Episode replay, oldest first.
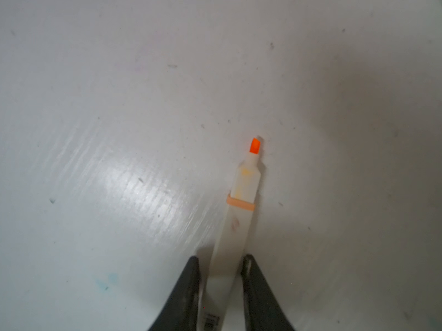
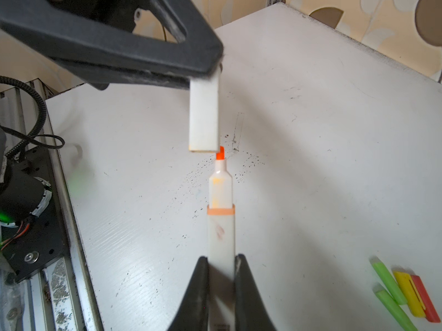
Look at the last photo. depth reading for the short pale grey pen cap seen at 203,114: 8.0 centimetres
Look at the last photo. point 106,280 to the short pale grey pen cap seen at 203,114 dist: 26.3 centimetres
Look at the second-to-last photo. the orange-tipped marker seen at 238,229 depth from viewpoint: 8.8 centimetres
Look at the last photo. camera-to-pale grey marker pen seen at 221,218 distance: 8.3 centimetres
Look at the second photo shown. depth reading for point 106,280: 23.9 centimetres
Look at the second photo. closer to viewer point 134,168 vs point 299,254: point 299,254
